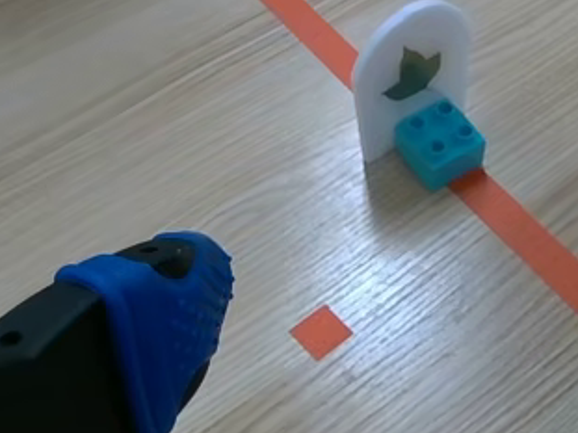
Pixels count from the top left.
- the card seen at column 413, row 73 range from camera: 32.5 centimetres
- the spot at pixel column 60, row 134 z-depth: 41.1 centimetres
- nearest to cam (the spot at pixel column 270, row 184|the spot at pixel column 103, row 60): the spot at pixel column 270, row 184
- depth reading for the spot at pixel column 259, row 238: 35.3 centimetres
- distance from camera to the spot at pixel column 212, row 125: 39.8 centimetres
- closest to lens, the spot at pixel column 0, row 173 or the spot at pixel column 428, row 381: the spot at pixel column 428, row 381
